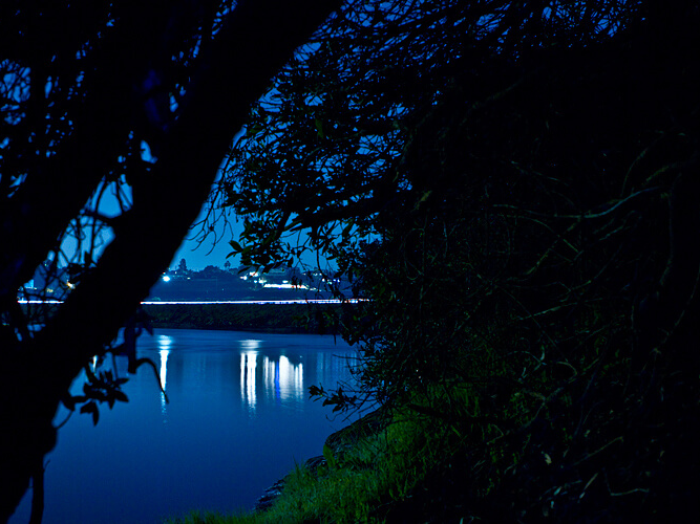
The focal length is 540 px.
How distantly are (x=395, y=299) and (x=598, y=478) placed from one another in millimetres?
2077

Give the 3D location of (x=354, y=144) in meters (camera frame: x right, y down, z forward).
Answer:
(0.04, -1.08, 4.89)

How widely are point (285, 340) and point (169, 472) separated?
26352 mm

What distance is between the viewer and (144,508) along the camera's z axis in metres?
11.3

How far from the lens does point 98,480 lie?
12844 mm

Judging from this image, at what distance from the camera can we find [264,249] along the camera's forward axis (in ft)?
15.9

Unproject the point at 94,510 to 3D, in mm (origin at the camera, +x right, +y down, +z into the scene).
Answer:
(-5462, 5335, 11320)

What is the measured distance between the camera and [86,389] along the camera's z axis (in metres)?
2.21

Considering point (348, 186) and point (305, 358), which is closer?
point (348, 186)

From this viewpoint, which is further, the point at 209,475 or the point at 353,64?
the point at 209,475

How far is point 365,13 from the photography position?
4.72 meters

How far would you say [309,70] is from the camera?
16.1 ft

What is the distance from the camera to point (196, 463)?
1401cm

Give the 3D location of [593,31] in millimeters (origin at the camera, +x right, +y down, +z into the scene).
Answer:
(2260, -2141, 5031)

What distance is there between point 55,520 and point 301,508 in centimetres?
723

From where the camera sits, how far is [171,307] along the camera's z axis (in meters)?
59.7

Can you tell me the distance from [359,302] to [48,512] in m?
9.91

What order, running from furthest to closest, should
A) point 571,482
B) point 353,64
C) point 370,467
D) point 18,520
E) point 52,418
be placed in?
point 18,520 > point 370,467 > point 353,64 > point 571,482 > point 52,418

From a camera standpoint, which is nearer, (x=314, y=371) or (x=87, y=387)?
(x=87, y=387)

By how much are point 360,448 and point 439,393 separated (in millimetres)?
1850

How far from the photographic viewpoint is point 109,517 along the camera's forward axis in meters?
11.1

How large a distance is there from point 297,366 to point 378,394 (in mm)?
22868

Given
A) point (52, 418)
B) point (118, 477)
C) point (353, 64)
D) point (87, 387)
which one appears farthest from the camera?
point (118, 477)
